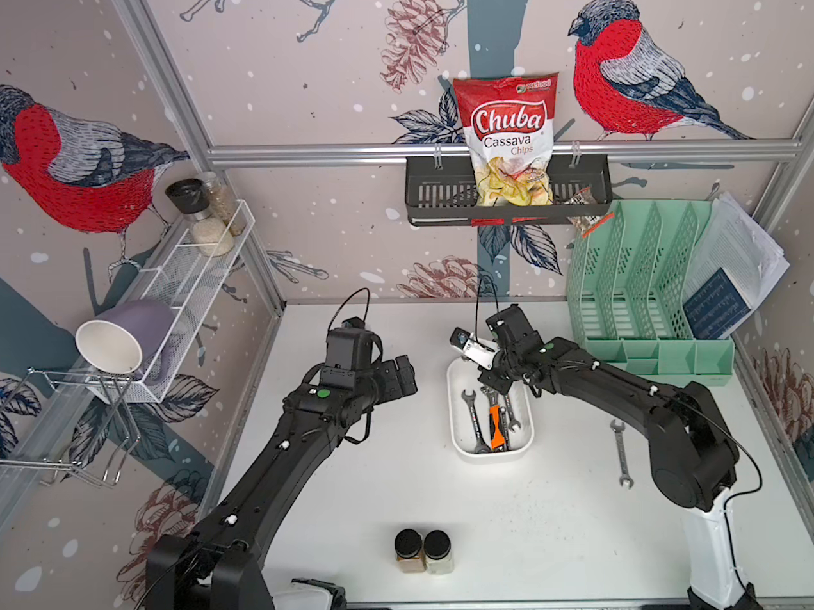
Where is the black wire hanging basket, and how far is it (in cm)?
(440, 191), 96.4 cm
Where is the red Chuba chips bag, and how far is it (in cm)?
(512, 156), 85.8 cm
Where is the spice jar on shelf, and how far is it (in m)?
(212, 237), 0.845 m
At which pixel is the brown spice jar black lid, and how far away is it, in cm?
(408, 543), 75.0 cm
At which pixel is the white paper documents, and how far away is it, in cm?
(732, 239), 100.3 cm
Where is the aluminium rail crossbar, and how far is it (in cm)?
(713, 152), 95.4 cm
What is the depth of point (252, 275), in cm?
117.1
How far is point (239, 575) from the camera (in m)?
0.40
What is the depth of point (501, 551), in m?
0.83
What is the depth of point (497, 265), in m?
1.22
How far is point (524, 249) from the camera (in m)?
1.19
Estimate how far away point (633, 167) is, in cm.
103.0
